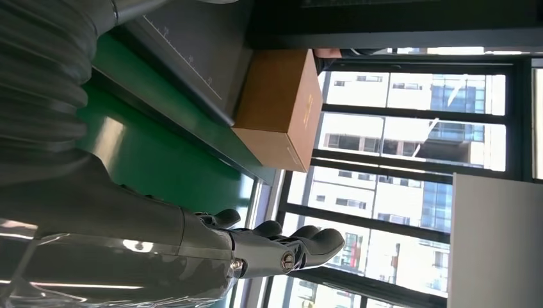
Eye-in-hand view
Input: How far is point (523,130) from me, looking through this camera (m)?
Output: 2.23
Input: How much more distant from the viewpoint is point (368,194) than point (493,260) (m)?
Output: 0.73
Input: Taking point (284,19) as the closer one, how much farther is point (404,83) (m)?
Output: 2.38
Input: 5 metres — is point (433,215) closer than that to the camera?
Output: yes
